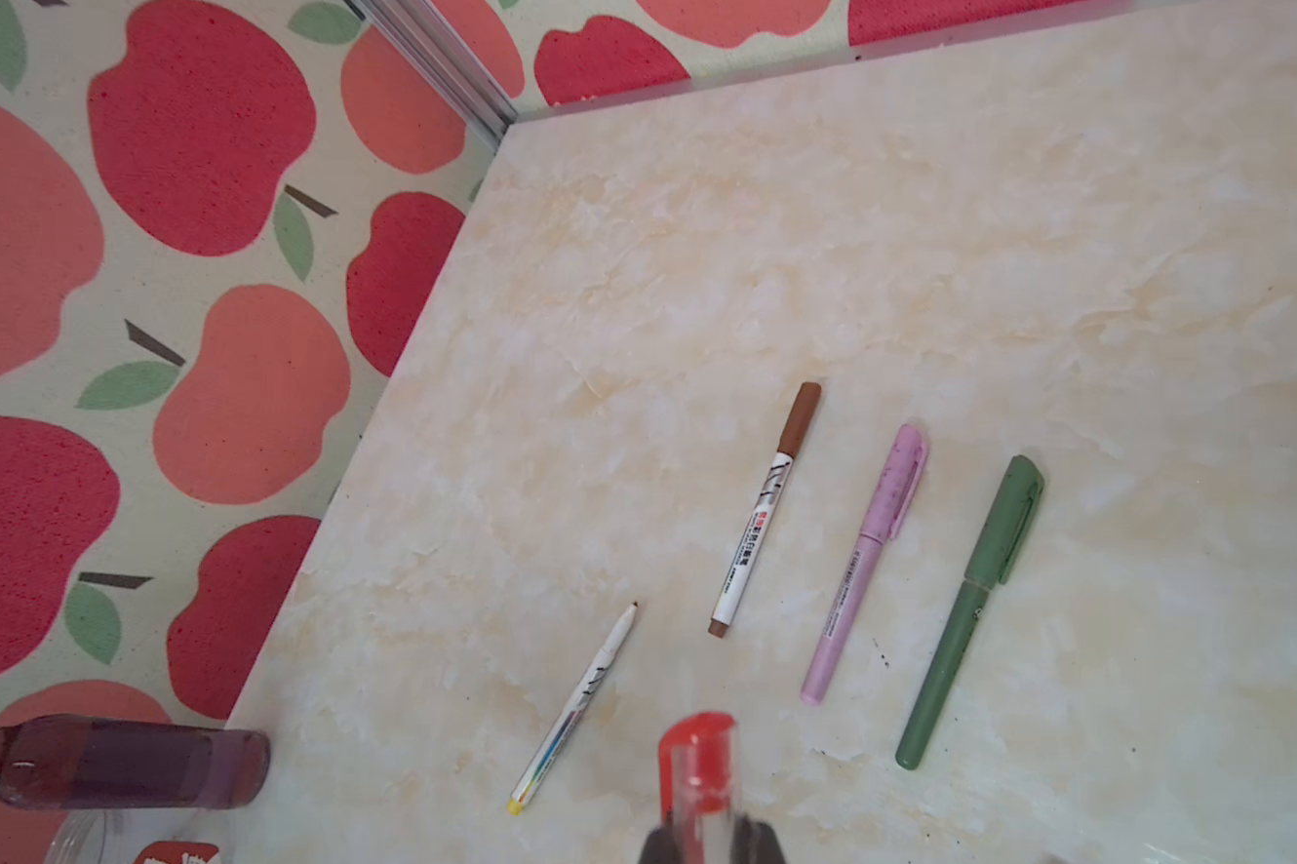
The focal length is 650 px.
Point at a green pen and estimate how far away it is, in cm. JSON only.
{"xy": [1012, 512], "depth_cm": 29.1}
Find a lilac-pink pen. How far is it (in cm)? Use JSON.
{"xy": [902, 472], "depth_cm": 32.4}
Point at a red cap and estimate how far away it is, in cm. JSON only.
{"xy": [707, 731], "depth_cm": 9.7}
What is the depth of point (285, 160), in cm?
57.4
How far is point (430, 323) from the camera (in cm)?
61.5
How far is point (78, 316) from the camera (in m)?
0.481
